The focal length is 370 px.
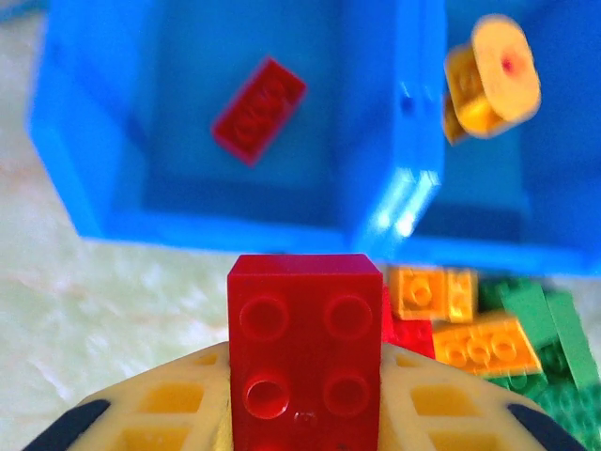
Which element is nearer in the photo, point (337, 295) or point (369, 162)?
point (337, 295)

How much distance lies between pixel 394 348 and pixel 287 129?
202 mm

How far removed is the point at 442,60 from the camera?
16.2cm

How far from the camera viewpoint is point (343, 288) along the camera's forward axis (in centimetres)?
7.6

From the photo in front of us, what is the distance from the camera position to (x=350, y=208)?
0.690ft

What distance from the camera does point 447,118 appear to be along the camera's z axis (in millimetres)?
260

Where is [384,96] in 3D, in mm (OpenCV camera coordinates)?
(39, -60, 171)

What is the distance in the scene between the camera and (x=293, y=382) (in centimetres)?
7.8

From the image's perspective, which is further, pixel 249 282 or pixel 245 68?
pixel 245 68

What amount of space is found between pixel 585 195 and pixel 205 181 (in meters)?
0.247

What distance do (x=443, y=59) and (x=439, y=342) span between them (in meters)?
0.182

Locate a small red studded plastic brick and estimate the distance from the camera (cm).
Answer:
(305, 352), 7.7 cm

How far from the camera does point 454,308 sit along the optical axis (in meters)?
0.239

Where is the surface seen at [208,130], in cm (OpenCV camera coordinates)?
(-6.3, -6.5, 25.3)

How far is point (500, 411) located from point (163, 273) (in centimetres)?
21.7

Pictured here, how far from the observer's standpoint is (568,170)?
0.805 ft

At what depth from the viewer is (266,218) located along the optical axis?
0.253 metres

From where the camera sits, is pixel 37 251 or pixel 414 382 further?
pixel 37 251
